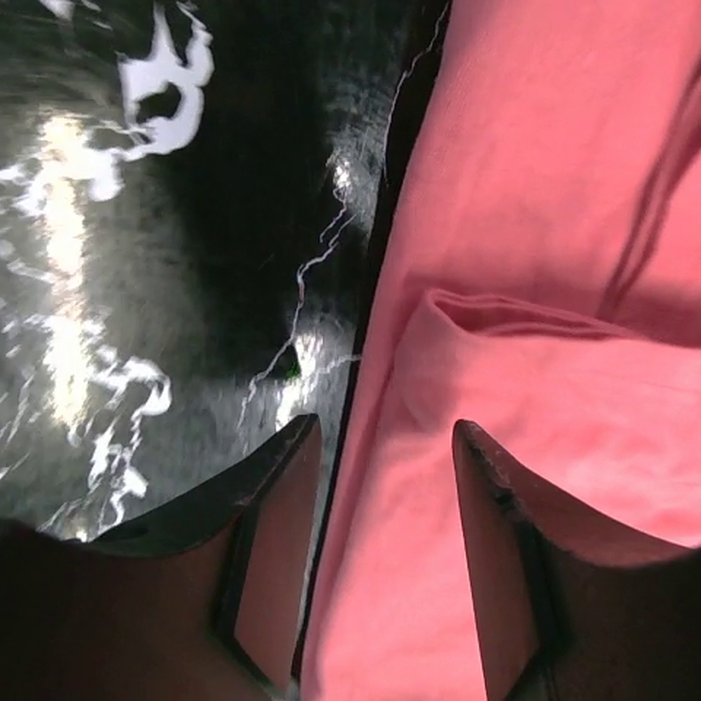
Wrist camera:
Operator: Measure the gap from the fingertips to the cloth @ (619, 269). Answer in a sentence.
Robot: The distance from the fingertips to the cloth is 82 millimeters.
